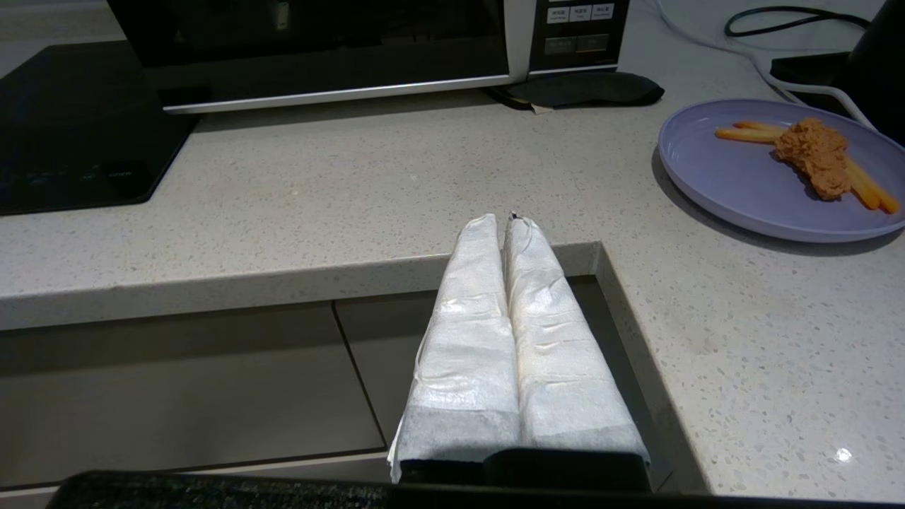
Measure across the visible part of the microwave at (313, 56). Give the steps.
True size ≈ 48.4 cm
Endpoints: (138, 56), (617, 56)
Apparent size = 617 - 138 = 479 px
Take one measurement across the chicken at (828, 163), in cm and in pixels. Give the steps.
True size ≈ 7.2 cm
Endpoints: (790, 127), (851, 185)
Apparent size = √((851 - 790)² + (185 - 127)²) = 84 px
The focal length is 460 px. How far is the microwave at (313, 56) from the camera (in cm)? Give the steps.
Depth = focal length · true size / apparent size = 460 · 48.4 / 479 = 46.5 cm
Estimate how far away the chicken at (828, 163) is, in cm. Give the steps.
Depth = focal length · true size / apparent size = 460 · 7.2 / 84 = 39.4 cm
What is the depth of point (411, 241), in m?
0.364
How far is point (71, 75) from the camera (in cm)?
61.7
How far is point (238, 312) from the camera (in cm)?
40.0
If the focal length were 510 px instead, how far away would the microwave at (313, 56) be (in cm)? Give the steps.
Depth = focal length · true size / apparent size = 510 · 48.4 / 479 = 51.5 cm
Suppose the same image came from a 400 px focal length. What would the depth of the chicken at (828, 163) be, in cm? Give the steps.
Depth = focal length · true size / apparent size = 400 · 7.2 / 84 = 34.3 cm
